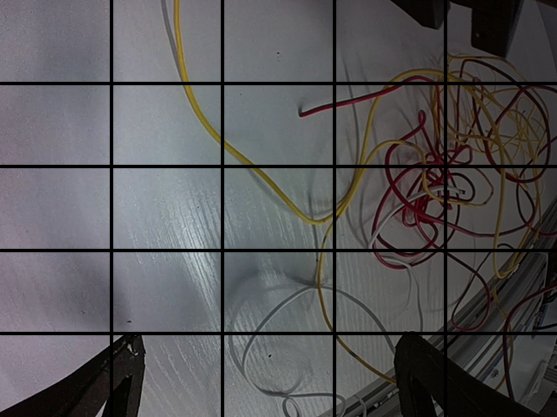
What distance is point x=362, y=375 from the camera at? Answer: 0.153 meters
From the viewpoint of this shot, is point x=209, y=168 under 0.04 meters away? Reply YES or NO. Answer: NO
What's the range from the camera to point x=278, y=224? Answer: 0.121 meters
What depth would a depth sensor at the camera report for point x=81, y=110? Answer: 0.086 meters
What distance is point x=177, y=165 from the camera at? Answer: 0.103 meters
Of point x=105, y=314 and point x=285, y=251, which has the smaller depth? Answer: Point x=105, y=314
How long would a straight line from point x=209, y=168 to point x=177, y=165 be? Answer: 0.012 meters
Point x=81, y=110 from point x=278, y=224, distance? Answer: 0.088 meters
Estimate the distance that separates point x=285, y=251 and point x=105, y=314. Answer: 0.078 meters
